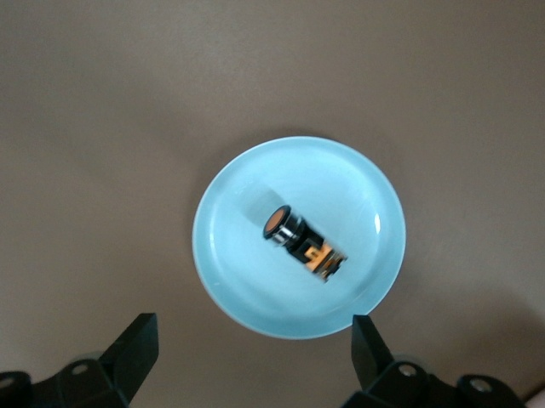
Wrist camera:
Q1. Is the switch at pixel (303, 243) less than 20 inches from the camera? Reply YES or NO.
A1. YES

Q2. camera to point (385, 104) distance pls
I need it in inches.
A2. Depth: 11.1 inches.

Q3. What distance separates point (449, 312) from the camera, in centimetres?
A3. About 32.5 centimetres from the camera.

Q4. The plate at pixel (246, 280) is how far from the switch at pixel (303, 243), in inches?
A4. About 2.9 inches, straight-line.

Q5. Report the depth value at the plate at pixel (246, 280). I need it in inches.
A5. 12.3 inches from the camera.

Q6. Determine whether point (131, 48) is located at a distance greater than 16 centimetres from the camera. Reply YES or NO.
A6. YES

